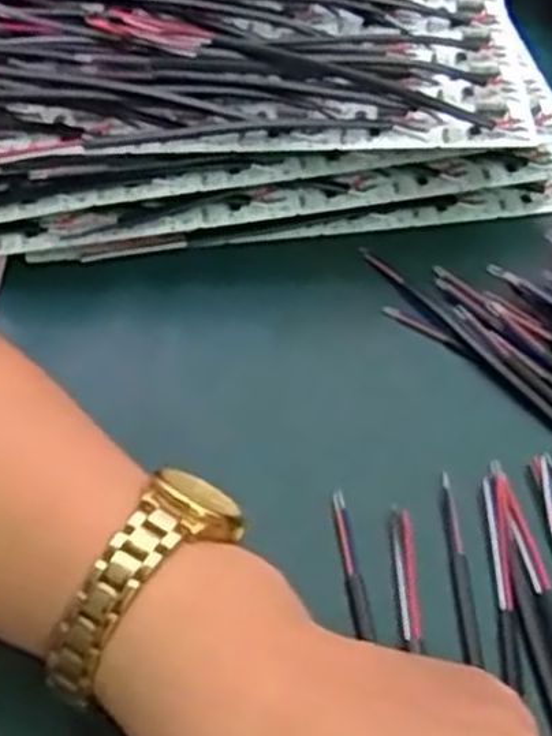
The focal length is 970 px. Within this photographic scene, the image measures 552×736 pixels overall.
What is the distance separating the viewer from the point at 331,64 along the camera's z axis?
38.2 centimetres

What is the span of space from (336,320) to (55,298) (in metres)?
0.11

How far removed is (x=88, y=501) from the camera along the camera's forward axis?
0.27m

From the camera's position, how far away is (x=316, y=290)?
1.287 ft

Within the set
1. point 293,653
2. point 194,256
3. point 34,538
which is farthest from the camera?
point 194,256

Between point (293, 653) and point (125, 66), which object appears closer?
point (293, 653)

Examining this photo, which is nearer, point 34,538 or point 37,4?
point 34,538

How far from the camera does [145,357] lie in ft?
1.24

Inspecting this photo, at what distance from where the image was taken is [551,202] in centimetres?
41.7

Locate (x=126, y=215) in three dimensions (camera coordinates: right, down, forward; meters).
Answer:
(-0.059, -0.061, 0.386)

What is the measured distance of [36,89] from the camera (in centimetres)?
37.8

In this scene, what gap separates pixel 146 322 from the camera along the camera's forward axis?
38.8 centimetres

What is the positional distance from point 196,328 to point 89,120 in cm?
9.0

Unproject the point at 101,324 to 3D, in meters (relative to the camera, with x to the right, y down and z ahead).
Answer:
(-0.066, -0.018, 0.386)

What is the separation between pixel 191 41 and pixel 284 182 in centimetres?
6.8

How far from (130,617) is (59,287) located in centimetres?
18.4

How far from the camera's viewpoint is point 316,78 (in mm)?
376

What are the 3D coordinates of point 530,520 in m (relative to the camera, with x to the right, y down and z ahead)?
(0.083, 0.049, 0.320)

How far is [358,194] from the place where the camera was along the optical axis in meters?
0.39

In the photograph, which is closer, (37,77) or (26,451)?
(26,451)

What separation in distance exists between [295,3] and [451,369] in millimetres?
180

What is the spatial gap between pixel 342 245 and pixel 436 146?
0.06 m

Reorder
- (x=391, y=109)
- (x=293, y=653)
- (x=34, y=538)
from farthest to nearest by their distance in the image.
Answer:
(x=391, y=109)
(x=34, y=538)
(x=293, y=653)
